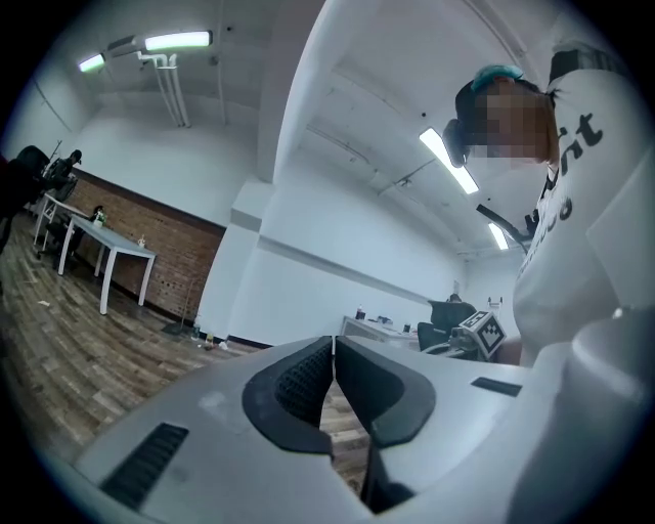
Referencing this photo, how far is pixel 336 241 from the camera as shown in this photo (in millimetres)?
2302

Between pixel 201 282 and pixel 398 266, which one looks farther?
pixel 398 266

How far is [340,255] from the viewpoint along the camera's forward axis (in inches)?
90.70

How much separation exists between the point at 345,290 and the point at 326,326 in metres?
0.644

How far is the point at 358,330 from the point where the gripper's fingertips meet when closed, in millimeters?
2612

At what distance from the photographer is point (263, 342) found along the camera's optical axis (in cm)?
188.9

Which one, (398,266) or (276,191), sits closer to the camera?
(276,191)

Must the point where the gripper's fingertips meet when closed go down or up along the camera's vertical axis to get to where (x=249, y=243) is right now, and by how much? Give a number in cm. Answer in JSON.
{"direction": "up", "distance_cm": 28.1}

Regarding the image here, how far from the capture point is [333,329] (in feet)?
7.563

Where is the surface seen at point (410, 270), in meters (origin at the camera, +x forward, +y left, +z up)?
(2.901, -1.593, -0.189)

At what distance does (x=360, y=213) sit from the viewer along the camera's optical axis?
8.327 ft

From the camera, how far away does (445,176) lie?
2.061 m

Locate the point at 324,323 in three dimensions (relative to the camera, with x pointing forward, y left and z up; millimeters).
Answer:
(2262, 94, -955)

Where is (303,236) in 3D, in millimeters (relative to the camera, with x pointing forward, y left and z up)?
(2108, 382, 337)

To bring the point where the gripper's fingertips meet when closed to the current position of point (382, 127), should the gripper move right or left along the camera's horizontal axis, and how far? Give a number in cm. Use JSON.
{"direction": "right", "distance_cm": 69.8}

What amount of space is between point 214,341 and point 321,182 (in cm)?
267.9

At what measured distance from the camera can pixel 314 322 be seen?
220.3cm

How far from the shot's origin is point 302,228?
211.2cm

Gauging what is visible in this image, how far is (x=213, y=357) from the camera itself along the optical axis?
3.942 ft

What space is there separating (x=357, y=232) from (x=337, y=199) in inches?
25.08

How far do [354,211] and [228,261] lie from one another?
2000 millimetres

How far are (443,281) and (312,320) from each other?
131.47 inches

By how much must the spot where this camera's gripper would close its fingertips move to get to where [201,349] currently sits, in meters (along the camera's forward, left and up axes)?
(1.113, 1.382, -0.882)

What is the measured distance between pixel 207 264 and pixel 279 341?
56.40 inches

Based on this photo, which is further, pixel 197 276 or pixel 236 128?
pixel 236 128
